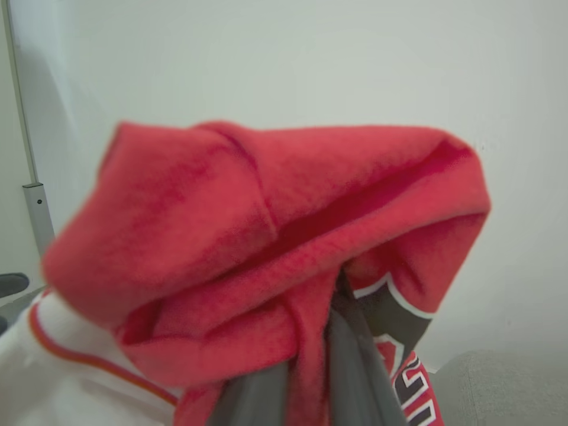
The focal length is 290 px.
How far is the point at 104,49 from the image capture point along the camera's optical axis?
0.772 metres

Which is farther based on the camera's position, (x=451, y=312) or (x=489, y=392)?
(x=451, y=312)

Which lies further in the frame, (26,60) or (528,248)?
(26,60)

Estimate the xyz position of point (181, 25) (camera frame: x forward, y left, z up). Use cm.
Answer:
(66.8, 21.9, 40.3)

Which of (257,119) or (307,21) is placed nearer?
(307,21)

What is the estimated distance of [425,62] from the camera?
1.620 ft

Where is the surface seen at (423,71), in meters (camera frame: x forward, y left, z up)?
(0.499, -0.245, 0.249)

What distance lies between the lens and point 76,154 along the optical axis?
3.021ft

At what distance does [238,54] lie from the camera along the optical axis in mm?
632

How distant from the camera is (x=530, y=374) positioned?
301mm

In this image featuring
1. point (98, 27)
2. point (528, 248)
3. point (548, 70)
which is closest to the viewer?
point (548, 70)

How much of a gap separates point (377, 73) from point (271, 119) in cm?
23.2

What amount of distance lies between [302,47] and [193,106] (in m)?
0.288

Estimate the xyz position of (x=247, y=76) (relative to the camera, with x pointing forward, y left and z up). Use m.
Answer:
(0.637, 0.075, 0.286)

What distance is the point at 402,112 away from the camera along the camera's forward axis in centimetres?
52.9

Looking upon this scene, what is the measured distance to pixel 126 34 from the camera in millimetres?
733

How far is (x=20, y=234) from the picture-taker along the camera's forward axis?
31.05 inches

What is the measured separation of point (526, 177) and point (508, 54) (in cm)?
20.7

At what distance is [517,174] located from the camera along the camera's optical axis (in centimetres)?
47.1

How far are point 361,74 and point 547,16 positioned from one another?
0.299 metres

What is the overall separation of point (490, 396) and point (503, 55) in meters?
0.510

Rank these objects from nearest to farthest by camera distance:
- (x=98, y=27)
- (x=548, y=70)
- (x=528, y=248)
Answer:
1. (x=548, y=70)
2. (x=528, y=248)
3. (x=98, y=27)

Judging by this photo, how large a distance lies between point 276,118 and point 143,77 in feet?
1.180
